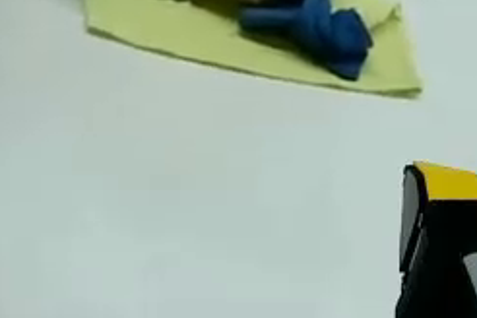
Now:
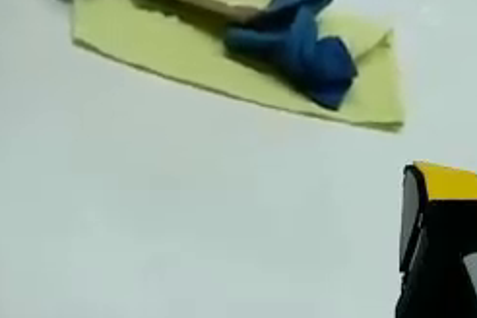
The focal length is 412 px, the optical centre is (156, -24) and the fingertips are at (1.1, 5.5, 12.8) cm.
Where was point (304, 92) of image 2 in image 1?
[322, 64]
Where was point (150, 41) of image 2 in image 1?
[164, 26]
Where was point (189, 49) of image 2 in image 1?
[203, 31]
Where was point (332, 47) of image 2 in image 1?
[346, 20]
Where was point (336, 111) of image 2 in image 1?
[354, 81]
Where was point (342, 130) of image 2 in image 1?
[359, 101]
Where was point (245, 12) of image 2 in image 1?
out of view
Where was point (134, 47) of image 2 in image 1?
[148, 32]
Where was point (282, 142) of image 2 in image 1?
[295, 119]
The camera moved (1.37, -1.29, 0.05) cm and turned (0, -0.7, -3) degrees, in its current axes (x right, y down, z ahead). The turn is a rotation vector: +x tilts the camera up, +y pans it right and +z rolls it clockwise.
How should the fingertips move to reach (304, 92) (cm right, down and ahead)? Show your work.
In image 1: (322, 64)
Lens distortion: noticeable, but triangulation still works here
With the camera's turn undone = (322, 64) rotated by (0, 0.7, 3) degrees = (323, 73)
Shift in x = 323 - 304 = 19 px
Pixels from centre = 323 - 156 = 167 px
Depth = (focal length * move right - pixels from centre * move ahead) / shift = (412 * 1.37 - 167 * 0.05) / 19 = (564.44 - 8.35) / 19 = 556.09 / 19 = 29.3 cm
Right of the camera ~ 11.3 cm
Down from the camera ~ 8.9 cm
Offset = (right, down, depth) - fingertips = (11.3, 8.9, 29.3) - (1.1, 5.5, 12.8) = (10.2, 3.4, 16.5) cm
Between the fingers? no
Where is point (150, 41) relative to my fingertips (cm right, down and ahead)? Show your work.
In image 1: (164, 26)
Lens distortion: small
With the camera's turn undone = (164, 26) rotated by (0, 0.7, 3) degrees = (166, 26)
Shift in x = 166 - 150 = 16 px
Pixels from centre = 166 - 156 = 10 px
Depth = (focal length * move right - pixels from centre * move ahead) / shift = (412 * 1.37 - 10 * 0.05) / 16 = (564.44 - 0.5) / 16 = 563.94 / 16 = 35.2 cm
Right of the camera = (x - centre x) * depth / focal length = (150 - 156) * 35.2 / 412 = -0.5 cm
Down from the camera = (y - centre y) * depth / focal length = (41 - (-24)) * 35.2 / 412 = 5.6 cm
Offset = (right, down, depth) - fingertips = (-0.5, 5.6, 35.2) - (1.1, 5.5, 12.8) = (-1.6, 0.1, 22.4) cm
Between the fingers? no
